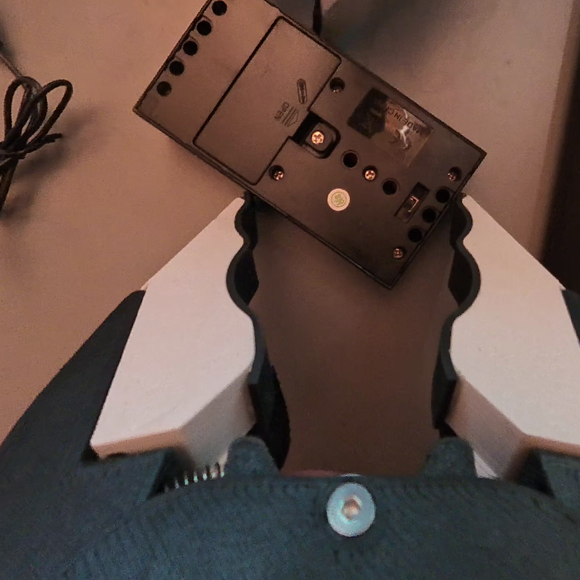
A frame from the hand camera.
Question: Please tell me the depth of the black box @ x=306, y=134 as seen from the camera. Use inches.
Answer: about 5in

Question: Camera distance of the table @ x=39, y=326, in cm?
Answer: about 18cm

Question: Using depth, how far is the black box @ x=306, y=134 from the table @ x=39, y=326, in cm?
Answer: about 13cm

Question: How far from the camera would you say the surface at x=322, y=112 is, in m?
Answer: about 0.13m

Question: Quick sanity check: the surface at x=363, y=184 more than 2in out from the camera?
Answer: yes

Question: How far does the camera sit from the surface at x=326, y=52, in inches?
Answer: about 5in

